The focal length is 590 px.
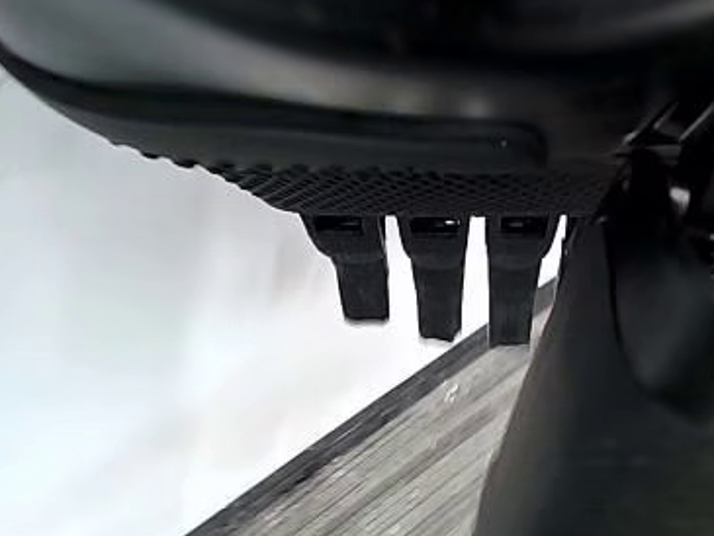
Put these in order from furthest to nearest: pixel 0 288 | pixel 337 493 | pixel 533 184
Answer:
pixel 337 493
pixel 0 288
pixel 533 184

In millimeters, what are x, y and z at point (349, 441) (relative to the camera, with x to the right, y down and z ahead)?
(-7, 161, 558)

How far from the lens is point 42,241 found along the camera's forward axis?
0.18 m

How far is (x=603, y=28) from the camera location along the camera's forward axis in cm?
4.8

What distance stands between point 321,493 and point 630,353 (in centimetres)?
52.2

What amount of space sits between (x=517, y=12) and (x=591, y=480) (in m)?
0.05

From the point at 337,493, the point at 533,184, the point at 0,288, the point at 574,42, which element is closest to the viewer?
the point at 574,42

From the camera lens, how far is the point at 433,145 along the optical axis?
61mm

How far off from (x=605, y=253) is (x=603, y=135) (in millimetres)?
13

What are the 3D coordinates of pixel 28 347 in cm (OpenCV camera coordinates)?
(-9.6, 2.5, 20.5)

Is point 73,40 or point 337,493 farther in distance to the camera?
point 337,493

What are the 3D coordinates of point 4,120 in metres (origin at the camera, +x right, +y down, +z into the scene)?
(-0.073, -0.031, 0.151)

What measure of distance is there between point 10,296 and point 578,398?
16.9cm

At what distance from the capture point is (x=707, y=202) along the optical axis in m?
0.06

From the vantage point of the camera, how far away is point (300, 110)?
0.06m

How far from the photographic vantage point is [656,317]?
0.187 ft

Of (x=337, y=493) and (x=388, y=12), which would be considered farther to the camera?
(x=337, y=493)

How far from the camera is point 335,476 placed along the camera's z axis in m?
0.55

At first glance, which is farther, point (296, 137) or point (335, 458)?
point (335, 458)

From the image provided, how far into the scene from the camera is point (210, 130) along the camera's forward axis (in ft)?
0.22

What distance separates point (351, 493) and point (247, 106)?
1.728ft

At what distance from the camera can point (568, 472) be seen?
0.226 feet

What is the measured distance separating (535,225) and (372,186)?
0.140 ft
